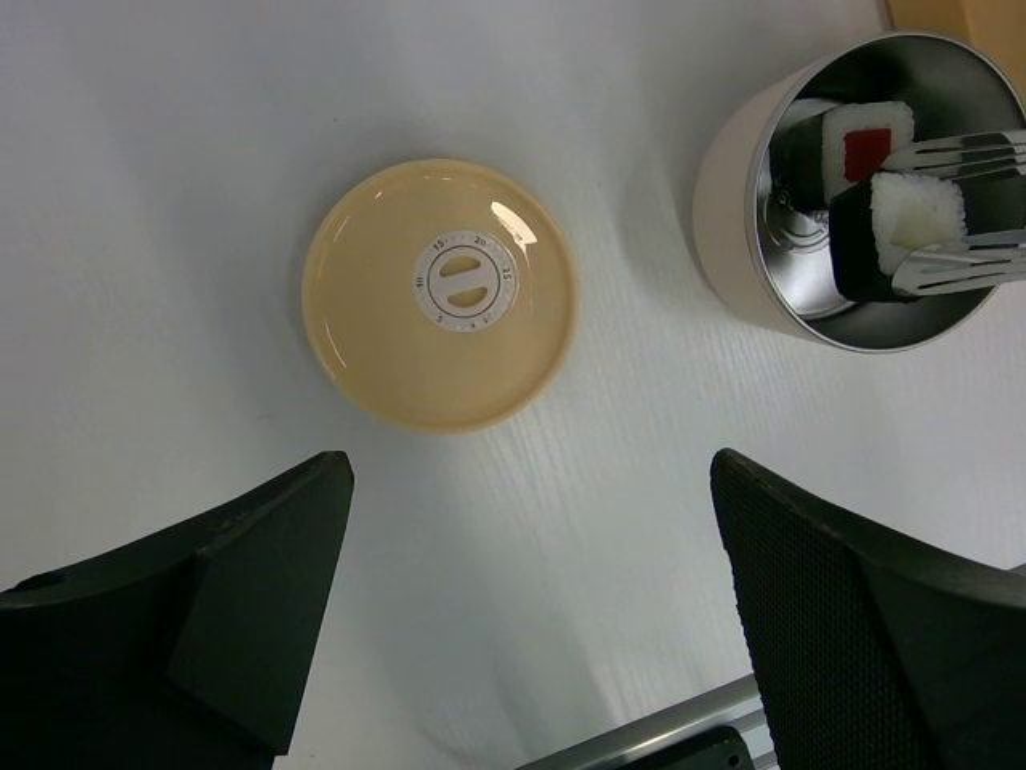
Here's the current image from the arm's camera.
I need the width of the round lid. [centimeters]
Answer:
Around 11.3 cm
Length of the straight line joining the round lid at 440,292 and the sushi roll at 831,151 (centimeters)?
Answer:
Around 17.2 cm
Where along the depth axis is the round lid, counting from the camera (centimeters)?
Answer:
Around 26.1 cm
